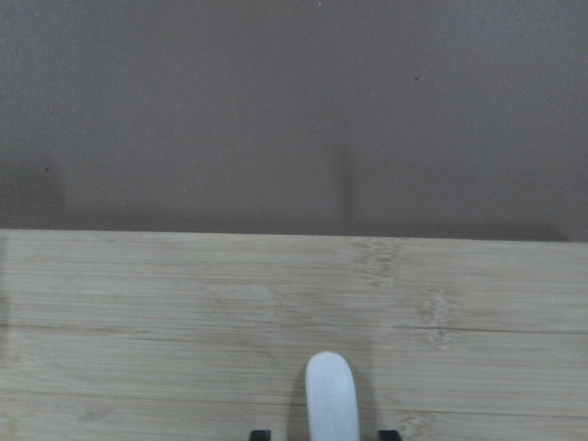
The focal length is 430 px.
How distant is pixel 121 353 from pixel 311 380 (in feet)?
0.245

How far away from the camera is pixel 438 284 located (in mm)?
163

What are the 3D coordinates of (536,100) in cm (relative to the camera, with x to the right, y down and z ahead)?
(10.2, -5.2, 18.1)

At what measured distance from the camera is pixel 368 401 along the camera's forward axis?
0.527 feet

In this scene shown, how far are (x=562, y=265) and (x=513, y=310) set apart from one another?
26 mm

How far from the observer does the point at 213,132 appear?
0.612ft

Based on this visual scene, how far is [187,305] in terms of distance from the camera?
16.7 centimetres

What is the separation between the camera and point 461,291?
0.162 metres

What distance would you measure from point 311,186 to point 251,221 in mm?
30

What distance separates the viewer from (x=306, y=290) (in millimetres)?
165

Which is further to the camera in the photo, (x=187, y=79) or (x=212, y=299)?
(x=187, y=79)

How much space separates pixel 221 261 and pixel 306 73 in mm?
89

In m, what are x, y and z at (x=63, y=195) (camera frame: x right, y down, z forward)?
(-0.101, -0.012, 0.187)

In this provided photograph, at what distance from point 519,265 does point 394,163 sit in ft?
0.206

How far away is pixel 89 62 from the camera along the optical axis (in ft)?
0.629

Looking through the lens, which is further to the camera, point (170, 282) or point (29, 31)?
point (29, 31)

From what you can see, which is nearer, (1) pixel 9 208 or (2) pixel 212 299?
(2) pixel 212 299

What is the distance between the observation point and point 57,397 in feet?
0.544

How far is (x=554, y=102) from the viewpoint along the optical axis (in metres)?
0.180

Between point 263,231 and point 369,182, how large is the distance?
0.163 ft

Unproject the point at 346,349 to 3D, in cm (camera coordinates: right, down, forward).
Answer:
(2.0, 4.8, 16.3)
